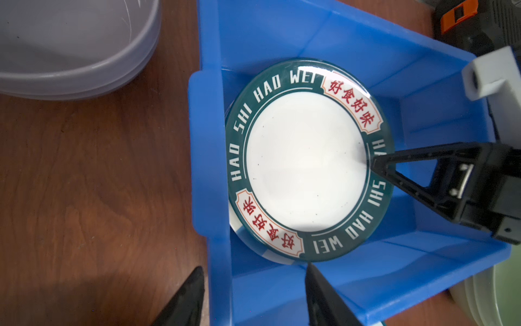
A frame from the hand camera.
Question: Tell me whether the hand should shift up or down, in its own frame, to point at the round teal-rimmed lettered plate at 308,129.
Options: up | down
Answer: up

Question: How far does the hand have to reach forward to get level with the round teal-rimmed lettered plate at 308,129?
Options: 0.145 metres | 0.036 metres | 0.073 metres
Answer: 0.145 metres

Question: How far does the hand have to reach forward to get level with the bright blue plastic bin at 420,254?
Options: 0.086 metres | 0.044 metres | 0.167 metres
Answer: 0.086 metres

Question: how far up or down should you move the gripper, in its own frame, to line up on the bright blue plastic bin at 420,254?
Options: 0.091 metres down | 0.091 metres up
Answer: 0.091 metres down

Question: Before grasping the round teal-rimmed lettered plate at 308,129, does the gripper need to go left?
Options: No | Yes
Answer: No

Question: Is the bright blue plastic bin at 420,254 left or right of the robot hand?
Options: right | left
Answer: right

